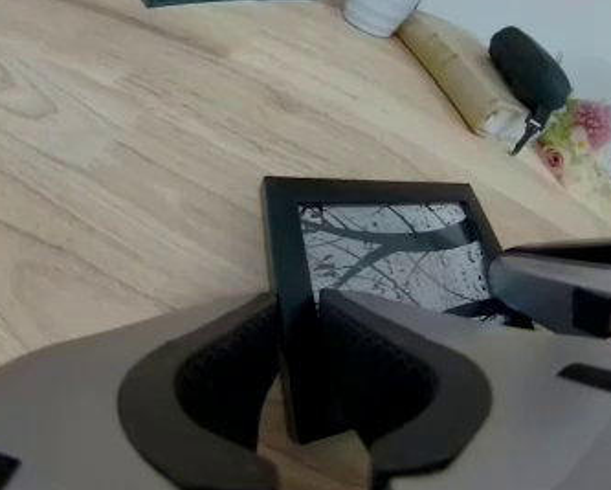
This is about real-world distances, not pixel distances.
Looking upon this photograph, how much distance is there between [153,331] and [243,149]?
110mm

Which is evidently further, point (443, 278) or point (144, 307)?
point (443, 278)

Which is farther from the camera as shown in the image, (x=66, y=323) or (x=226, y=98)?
(x=226, y=98)

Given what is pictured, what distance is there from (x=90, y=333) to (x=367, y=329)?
10.2 cm

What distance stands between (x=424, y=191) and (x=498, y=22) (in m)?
0.90

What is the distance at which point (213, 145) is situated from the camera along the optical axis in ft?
0.48

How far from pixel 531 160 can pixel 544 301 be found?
0.870ft

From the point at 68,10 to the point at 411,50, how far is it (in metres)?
0.40

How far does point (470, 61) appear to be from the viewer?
23.9 cm

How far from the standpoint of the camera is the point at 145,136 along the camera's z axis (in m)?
0.13

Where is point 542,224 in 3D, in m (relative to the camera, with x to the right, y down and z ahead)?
(0.228, -0.006, 0.225)

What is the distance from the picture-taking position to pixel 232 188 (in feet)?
0.46

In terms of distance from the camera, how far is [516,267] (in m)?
0.12

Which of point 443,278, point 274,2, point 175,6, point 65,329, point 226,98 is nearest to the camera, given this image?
point 65,329

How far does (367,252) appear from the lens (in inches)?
5.19

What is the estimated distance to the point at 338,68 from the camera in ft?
0.72

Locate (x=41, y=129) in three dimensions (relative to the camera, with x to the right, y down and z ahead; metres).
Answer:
(-0.150, -0.054, 0.109)

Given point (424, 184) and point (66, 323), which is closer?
point (66, 323)

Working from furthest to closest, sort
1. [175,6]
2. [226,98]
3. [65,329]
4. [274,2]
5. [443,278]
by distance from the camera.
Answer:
[274,2] > [175,6] > [226,98] > [443,278] > [65,329]

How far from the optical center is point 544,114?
217 mm

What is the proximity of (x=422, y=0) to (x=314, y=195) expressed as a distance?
2.836ft

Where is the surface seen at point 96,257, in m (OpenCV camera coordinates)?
(-0.089, 0.010, 0.105)

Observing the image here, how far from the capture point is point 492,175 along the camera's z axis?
22.8 centimetres
